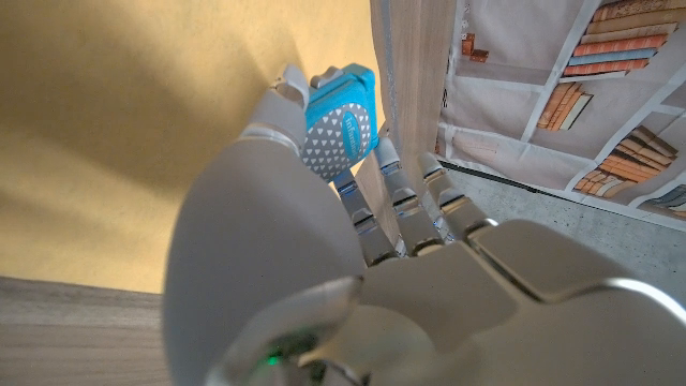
Along the viewing direction, how far away is the point at <416, 34>?
[1] 7.7 in [2] 14.4 in
Answer: [2]
Could you work out the distance between the point at <558, 174> and the point at <522, 109>?
[1] 9.8 in [2] 4.5 in [3] 6.6 in
Answer: [1]
How much farther into the scene does the point at <522, 109> lie than the point at <166, 38>?
[1] 9.0 in [2] 4.5 in [3] 2.2 in [4] 18.0 in
Answer: [4]
Estimate the distance from the camera to the point at <558, 174>.
[1] 17.6 in [2] 26.8 in [3] 7.6 in [4] 11.6 in
Answer: [2]
